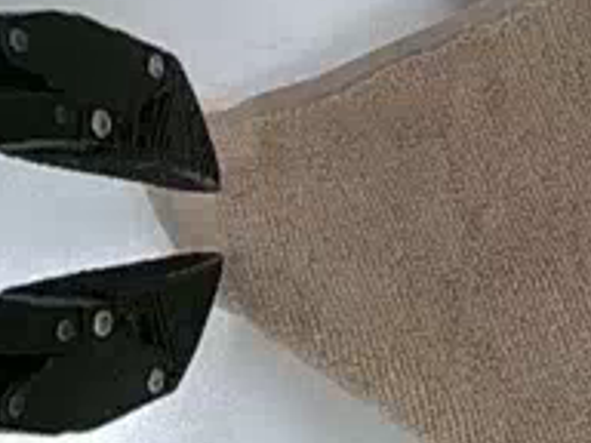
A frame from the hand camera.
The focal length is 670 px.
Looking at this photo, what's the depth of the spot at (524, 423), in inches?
Maybe 7 inches.
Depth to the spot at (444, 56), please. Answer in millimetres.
Close to 219 millimetres.
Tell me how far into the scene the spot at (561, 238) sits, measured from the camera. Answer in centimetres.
About 20 centimetres.
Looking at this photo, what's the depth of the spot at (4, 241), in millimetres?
I'd estimate 248 millimetres.
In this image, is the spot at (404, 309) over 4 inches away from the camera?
yes
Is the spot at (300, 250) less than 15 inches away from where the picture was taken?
yes
